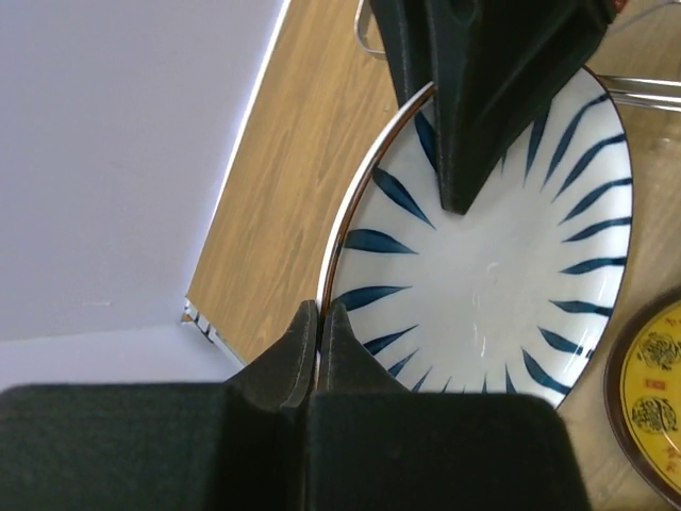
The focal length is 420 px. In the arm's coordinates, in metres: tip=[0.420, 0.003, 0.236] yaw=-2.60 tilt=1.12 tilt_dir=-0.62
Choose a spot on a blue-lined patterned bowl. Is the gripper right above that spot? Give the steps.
Blue-lined patterned bowl: at (493, 298)
Where the gripper would land: (364, 311)
Gap right in the image ~ 0.021 m
Gap up in the image ~ 0.005 m
Image right, in the arm's axes = (cos(yaw), sin(yaw)) = (cos(-2.60), sin(-2.60)) = (-0.857, -0.516)
Image up, in the arm's axes = (-sin(yaw), cos(yaw)) = (0.516, -0.857)
Move = gap right * image right + gap up * image up = 0.021 * (-0.857, -0.516) + 0.005 * (0.516, -0.857) = (-0.015, -0.015) m
Target = tip + move = (0.420, 0.003) + (-0.015, -0.015) = (0.405, -0.012) m
Distance to move = sqrt((-0.015)**2 + (-0.015)**2) = 0.021 m
Lined up (within 0.02 m)? 0.021 >= 0.02, so no
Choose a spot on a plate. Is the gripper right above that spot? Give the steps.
Plate: at (644, 364)
Where the gripper would land: (364, 311)
Gap right in the image ~ 0.080 m
Gap up in the image ~ -0.036 m
Image right, in the arm's axes = (cos(yaw), sin(yaw)) = (cos(-2.60), sin(-2.60)) = (-0.857, -0.516)
Image up, in the arm's axes = (-sin(yaw), cos(yaw)) = (0.516, -0.857)
Move = gap right * image right + gap up * image up = 0.080 * (-0.857, -0.516) + (-0.036) * (0.516, -0.857) = (-0.087, -0.010) m
Target = tip + move = (0.420, 0.003) + (-0.087, -0.010) = (0.333, -0.007) m
Distance to move = sqrt((-0.087)**2 + (-0.010)**2) = 0.088 m
Lined up (within 0.02 m)? 0.088 >= 0.02, so no
